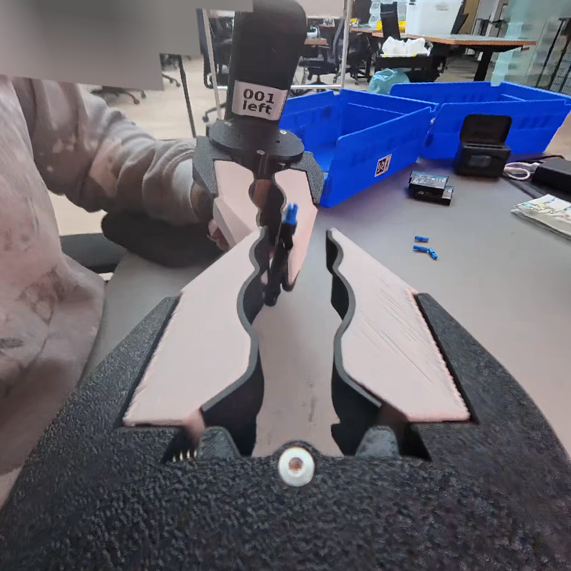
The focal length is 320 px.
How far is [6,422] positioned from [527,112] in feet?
2.640

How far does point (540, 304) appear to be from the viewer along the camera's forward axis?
0.297 m

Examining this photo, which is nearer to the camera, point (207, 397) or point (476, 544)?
point (476, 544)

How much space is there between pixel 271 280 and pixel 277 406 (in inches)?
4.36

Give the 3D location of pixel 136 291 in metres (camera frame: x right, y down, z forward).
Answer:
(-0.149, 0.004, 0.329)

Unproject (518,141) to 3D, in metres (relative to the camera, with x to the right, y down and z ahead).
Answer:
(0.461, -0.285, 0.585)

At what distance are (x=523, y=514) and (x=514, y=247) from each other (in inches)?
15.96

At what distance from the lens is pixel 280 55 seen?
0.656 feet

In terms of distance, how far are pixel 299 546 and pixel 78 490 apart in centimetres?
3.7

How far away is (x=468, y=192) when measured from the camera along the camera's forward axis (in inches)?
18.98

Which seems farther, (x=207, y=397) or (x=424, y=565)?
(x=207, y=397)

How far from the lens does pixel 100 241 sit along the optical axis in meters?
0.509

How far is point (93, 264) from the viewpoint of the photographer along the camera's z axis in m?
0.471

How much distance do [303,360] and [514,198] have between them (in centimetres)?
43.8

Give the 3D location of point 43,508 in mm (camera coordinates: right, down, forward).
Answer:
(-38, 35, 55)

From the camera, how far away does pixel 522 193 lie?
47.4 cm

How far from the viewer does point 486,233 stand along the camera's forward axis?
0.393m

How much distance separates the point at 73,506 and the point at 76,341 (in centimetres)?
23.8

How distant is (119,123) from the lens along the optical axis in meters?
0.380

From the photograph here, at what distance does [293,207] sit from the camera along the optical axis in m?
0.133
